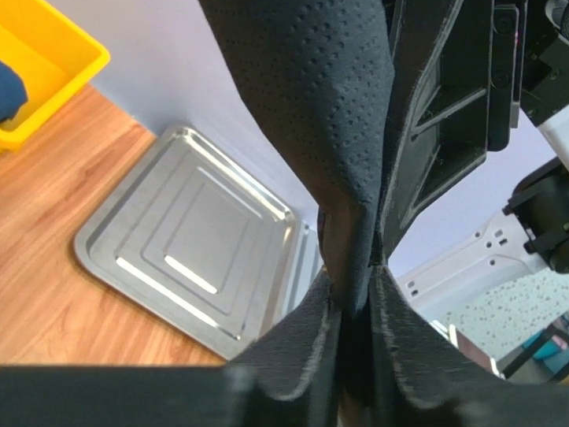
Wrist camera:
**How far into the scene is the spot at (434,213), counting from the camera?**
83.9 centimetres.

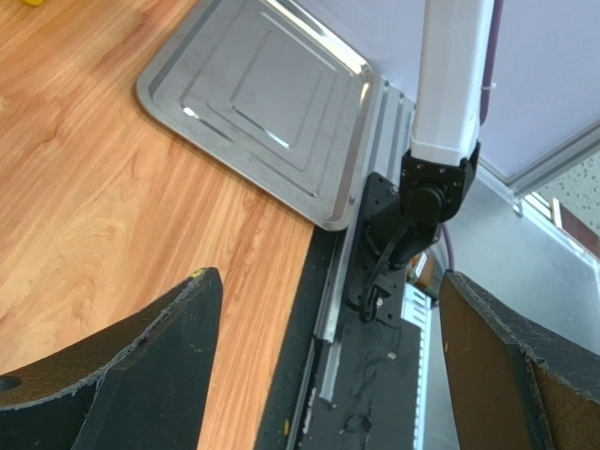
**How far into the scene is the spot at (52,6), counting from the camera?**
52.0 centimetres.

